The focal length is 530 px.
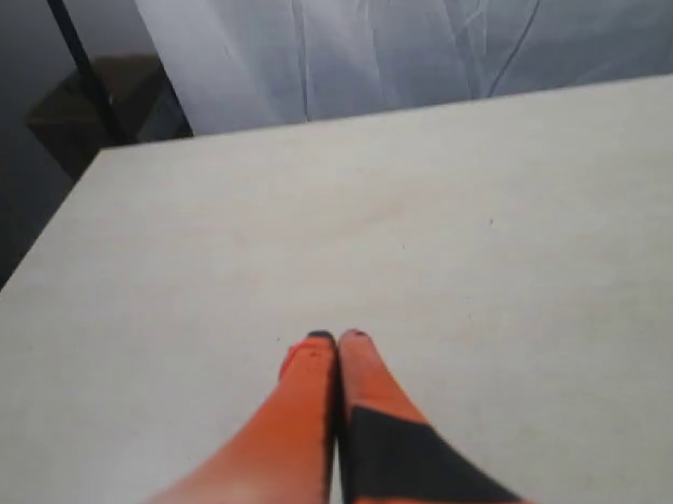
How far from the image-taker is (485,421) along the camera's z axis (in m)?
0.35

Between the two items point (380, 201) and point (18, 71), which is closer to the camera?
point (380, 201)

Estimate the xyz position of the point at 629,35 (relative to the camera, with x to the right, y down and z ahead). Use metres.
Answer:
(0.397, -0.293, 0.712)

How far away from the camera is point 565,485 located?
319 mm

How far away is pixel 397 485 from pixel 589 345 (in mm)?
360

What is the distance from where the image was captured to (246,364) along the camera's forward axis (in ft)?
1.38

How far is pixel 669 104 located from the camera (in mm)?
573

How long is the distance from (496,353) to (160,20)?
2.036ft

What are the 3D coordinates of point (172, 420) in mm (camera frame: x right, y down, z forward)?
(-120, 123, 395)

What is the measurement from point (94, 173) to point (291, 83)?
30.0 centimetres

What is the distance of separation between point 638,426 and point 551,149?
30.7 centimetres

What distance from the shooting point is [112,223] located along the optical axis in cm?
59.0

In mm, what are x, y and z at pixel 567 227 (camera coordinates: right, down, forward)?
(202, -21, 466)

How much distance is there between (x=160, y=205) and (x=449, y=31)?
1.495 ft

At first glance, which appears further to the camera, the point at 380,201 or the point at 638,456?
the point at 380,201

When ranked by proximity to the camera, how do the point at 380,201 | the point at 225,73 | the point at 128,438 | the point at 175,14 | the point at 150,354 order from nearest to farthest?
the point at 128,438 → the point at 150,354 → the point at 380,201 → the point at 175,14 → the point at 225,73

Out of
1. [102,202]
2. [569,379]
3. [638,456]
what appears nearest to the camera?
[638,456]

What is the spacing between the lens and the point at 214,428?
384mm

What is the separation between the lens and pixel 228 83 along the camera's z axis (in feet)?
2.52

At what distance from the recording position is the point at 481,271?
1.462ft

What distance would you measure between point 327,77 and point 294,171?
0.772ft

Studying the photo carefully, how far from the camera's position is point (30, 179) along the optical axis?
1017 mm

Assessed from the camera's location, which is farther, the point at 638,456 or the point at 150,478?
the point at 150,478
